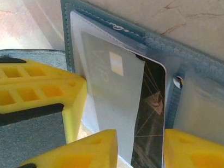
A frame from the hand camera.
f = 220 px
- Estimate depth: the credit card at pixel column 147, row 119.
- 0.104 metres
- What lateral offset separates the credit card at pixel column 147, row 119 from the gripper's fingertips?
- Right by 0.004 metres
